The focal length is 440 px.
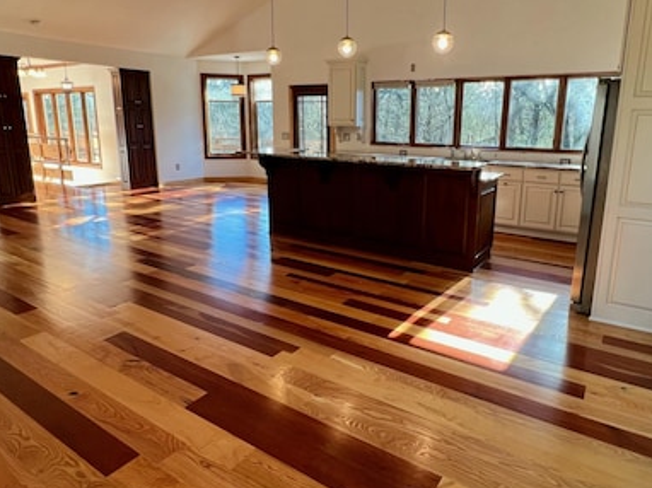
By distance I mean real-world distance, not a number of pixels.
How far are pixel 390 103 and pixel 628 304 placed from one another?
488 cm

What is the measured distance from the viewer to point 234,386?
8.23ft

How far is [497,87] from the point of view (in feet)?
18.9

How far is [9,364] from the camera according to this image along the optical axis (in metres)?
2.81

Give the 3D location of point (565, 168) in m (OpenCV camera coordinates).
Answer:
(2.92, -0.93, 5.01)

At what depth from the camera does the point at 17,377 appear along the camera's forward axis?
267cm

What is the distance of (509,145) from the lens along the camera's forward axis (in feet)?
19.0

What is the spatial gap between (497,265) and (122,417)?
3480 mm

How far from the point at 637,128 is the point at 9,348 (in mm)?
4254

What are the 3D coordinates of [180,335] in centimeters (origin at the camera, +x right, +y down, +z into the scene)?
(-95, 59, 309)

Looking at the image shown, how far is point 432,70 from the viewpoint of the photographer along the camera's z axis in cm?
623

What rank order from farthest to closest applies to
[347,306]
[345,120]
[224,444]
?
[345,120], [347,306], [224,444]

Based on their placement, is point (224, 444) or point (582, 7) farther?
point (582, 7)

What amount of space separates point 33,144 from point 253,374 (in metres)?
13.4

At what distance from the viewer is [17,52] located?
7174 mm

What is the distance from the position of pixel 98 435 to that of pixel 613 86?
3.70 m

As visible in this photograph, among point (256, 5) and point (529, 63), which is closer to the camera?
point (529, 63)

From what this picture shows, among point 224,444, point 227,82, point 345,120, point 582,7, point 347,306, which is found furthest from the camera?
point 227,82

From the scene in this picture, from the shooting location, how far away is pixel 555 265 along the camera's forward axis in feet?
14.2

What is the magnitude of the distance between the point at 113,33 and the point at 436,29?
18.0ft

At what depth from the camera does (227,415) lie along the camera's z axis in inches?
89.8

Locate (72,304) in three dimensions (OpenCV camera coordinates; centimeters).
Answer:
(-195, 45, 365)
